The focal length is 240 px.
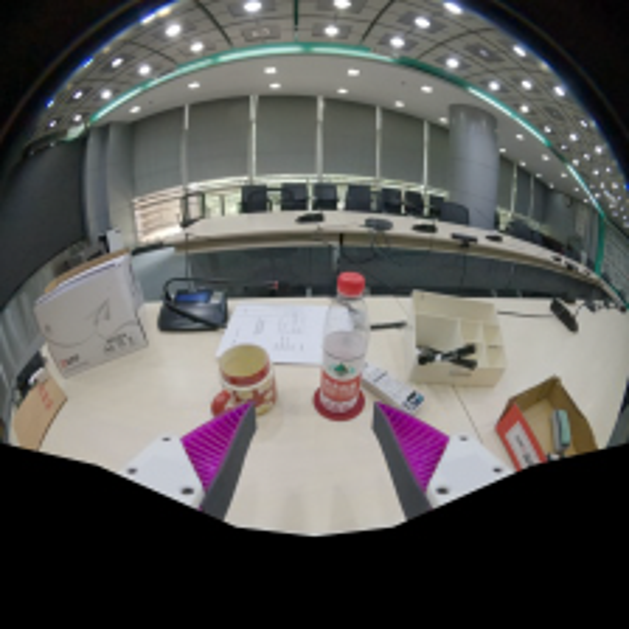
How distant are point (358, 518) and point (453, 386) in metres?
0.32

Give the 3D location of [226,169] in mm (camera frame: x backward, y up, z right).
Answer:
(-3942, 2785, -1750)

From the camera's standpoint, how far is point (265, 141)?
382.5cm

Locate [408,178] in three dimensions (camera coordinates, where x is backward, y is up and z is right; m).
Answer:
(-4.796, 3.141, 2.155)

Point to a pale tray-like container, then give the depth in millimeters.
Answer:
(459,341), 434 millimeters

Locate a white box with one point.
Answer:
(91, 315)

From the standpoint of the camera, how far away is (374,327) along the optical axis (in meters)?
0.60

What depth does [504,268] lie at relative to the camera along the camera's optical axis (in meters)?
2.09

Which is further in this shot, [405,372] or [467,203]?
[467,203]

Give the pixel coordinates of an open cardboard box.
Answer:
(543, 422)

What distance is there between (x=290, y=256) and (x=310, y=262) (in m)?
0.17

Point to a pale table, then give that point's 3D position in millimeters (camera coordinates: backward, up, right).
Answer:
[310,464], at (-302, -216, -8)

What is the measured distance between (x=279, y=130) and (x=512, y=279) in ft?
15.32

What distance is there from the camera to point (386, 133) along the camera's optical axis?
4.12 metres

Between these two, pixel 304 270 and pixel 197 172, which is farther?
pixel 197 172

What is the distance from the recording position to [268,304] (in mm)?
661

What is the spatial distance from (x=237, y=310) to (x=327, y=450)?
43.5cm

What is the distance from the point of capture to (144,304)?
0.68 metres

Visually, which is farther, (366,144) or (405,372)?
(366,144)

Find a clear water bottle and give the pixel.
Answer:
(343, 349)

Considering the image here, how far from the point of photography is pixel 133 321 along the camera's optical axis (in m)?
0.46

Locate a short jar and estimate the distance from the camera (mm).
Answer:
[248, 374], 334 mm

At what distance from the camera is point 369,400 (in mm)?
407
